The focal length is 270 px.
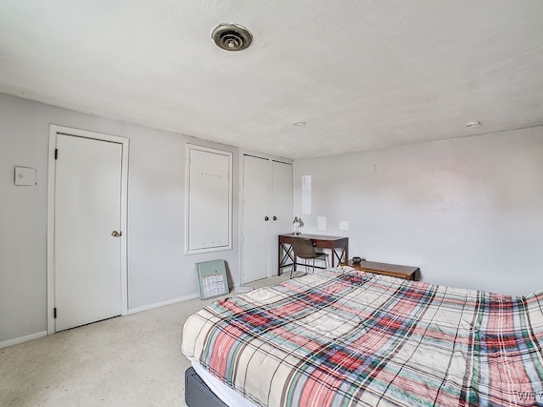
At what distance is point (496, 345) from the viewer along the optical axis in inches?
51.6

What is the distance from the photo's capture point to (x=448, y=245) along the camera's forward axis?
3.48 metres

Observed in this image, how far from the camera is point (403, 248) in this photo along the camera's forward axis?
12.6 feet

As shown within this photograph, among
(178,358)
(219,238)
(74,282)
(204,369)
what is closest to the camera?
(204,369)

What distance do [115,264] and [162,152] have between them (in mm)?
1395

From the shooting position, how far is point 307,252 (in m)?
4.15

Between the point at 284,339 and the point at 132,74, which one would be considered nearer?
the point at 284,339

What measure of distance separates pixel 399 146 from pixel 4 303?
4746mm

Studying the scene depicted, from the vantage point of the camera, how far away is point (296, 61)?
1696 mm

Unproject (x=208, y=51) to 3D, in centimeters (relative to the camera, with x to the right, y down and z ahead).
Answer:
(-38, -91, 160)

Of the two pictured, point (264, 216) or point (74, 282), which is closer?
point (74, 282)

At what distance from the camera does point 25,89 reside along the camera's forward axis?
2.15 meters

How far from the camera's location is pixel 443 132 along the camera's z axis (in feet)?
10.6

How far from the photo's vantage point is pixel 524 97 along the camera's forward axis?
223 centimetres

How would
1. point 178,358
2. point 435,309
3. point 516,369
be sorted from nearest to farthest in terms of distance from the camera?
1. point 516,369
2. point 435,309
3. point 178,358

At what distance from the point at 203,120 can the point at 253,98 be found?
0.82 metres

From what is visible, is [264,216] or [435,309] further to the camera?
[264,216]

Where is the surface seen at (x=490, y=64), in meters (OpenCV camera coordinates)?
(1.39, -0.89, 1.72)

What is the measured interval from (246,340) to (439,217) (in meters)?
3.27

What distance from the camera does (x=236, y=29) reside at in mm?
1381

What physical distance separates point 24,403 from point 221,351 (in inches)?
56.4

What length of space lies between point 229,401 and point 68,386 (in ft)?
4.32

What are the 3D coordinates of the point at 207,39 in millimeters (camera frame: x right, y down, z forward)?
(-357, -912, 1475)
